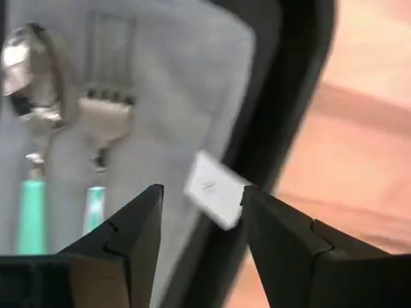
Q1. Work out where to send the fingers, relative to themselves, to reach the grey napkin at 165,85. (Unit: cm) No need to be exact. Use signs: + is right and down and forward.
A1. -2, -3, 7

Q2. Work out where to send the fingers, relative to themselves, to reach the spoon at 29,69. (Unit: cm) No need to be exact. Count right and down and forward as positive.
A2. -9, -4, 7

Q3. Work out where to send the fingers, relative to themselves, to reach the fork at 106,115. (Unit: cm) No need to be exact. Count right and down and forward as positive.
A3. -5, -2, 6

